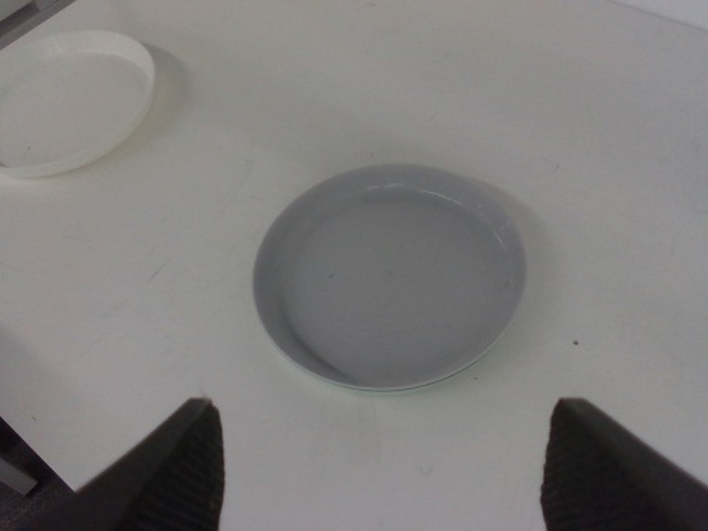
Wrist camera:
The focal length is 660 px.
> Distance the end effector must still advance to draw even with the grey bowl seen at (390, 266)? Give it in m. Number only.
0.329
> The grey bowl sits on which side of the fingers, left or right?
right
